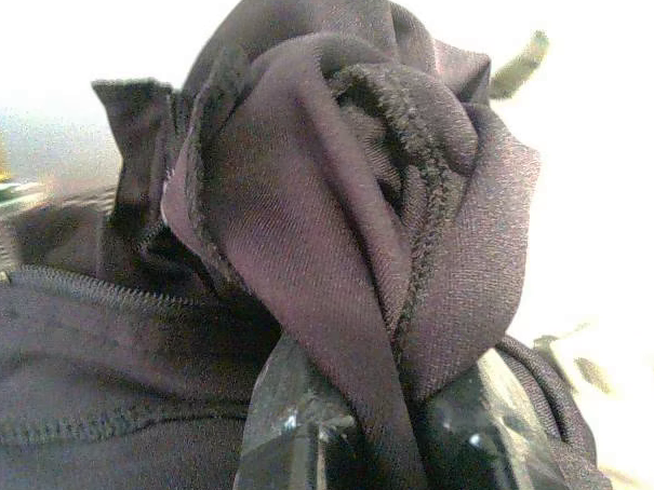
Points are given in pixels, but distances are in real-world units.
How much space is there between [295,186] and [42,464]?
7.8 centimetres

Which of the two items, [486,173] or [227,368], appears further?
[227,368]

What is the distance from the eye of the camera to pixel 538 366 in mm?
99

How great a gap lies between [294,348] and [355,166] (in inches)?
1.08

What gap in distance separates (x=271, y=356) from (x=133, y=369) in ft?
0.125

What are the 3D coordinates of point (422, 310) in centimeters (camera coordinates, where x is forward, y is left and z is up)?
(5.7, -1.2, -0.8)

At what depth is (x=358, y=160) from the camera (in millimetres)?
62

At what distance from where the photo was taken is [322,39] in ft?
0.225

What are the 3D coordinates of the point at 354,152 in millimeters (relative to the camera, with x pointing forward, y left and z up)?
(62, -4, 13)

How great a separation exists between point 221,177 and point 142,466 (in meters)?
0.059

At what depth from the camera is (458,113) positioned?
0.065 metres

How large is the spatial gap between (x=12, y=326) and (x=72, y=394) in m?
0.025

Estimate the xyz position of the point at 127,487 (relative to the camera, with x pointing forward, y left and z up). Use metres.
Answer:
(0.082, 0.038, -0.046)

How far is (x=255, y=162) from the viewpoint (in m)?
0.065

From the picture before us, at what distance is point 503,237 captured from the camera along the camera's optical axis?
60mm

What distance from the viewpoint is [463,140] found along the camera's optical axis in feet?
0.211

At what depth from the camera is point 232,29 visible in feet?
0.299

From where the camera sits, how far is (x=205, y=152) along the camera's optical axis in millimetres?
70

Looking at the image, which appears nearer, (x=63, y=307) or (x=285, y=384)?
(x=285, y=384)
